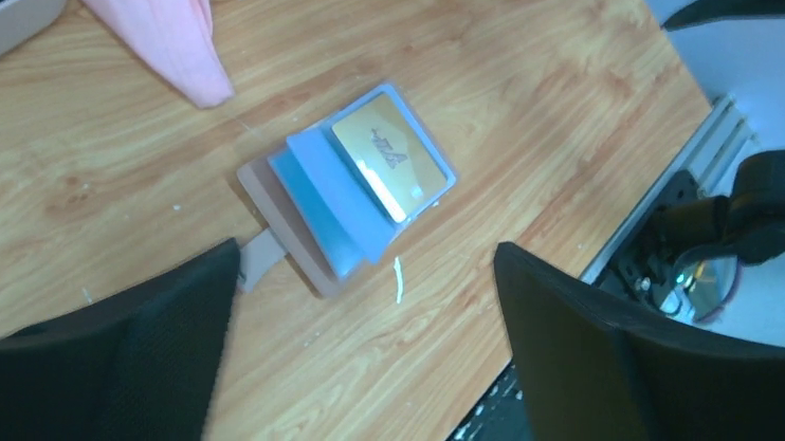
**Question:** To get my fingers lined up with the gold card, which way and how far do I move sideways? (in centimeters)
**Answer:** Right: 1.2 cm.

**Question:** Along the approach direction, how far must the gripper still advance to reach the gold card? (in centimeters)
**Answer:** Approx. 15.9 cm.

